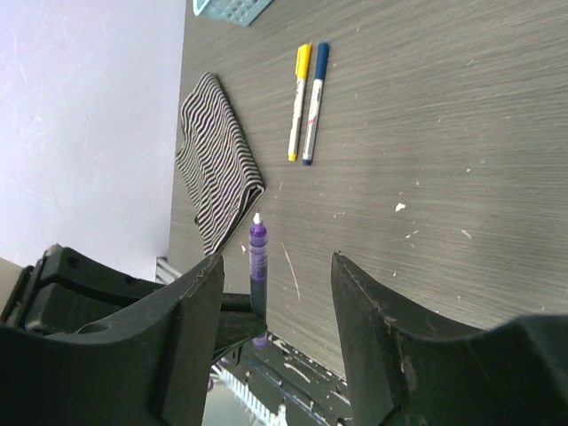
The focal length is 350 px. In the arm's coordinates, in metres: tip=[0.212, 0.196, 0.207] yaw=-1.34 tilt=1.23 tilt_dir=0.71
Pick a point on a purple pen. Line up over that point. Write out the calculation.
Purple pen: at (259, 235)
Going straight down, the gripper lands at: (477, 258)
Offset right in the picture ≈ -0.019 m
Offset up in the picture ≈ 0.012 m
Picture right, in the arm's axes = (cos(yaw), sin(yaw)) = (cos(-1.34), sin(-1.34)) = (0.229, -0.973)
Picture up, in the arm's axes = (-sin(yaw), cos(yaw)) = (0.973, 0.229)
Move = offset right × picture right + offset up × picture up = -0.019 × (0.229, -0.973) + 0.012 × (0.973, 0.229) = (0.007, 0.021) m
Goal = tip + move = (0.212, 0.196) + (0.007, 0.021) = (0.219, 0.217) m
Distance to move = √(0.007² + 0.021²) = 0.022 m
Already lined up (within 0.02 m)? 0.022 ≥ 0.02, so no
